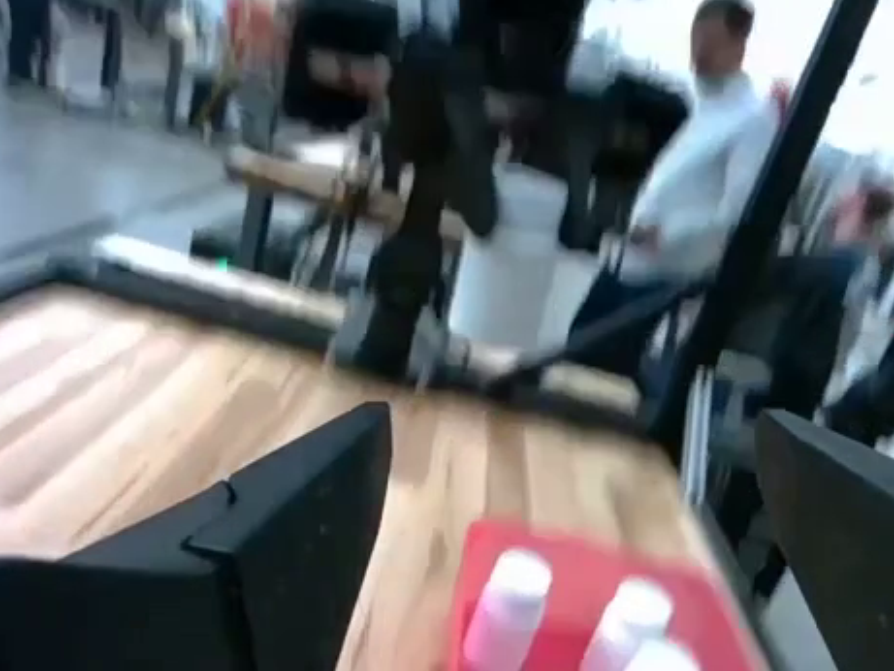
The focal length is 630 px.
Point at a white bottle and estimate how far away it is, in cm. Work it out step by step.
Position in the image: (507, 617)
Endpoints: (479, 603), (538, 627)
Span in the image = √((538 − 479)² + (627 − 603)²) = 64 px
Actual span ≈ 4.0 cm
Distance from the camera = focal length × actual span ÷ span in the image = 630 × 4.0 ÷ 64 = 39.4 cm
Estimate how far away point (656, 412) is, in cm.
80.1
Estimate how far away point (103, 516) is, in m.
0.420
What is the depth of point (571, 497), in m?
0.626
